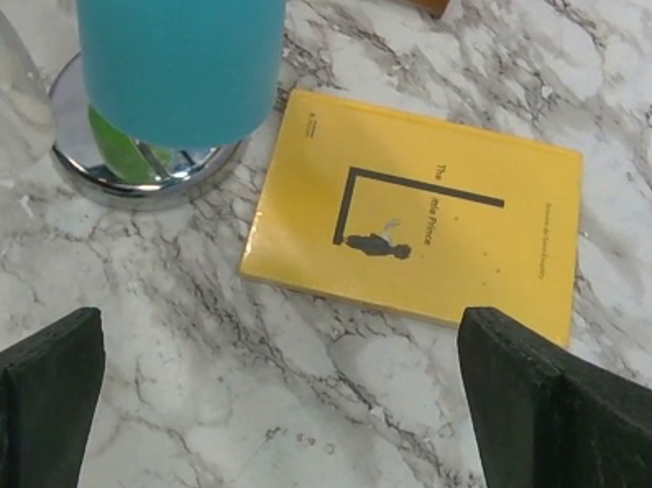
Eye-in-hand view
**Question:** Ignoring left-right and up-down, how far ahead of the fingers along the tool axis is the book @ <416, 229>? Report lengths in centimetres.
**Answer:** 20.0cm

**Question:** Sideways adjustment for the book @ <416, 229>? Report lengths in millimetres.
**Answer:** 80mm to the right

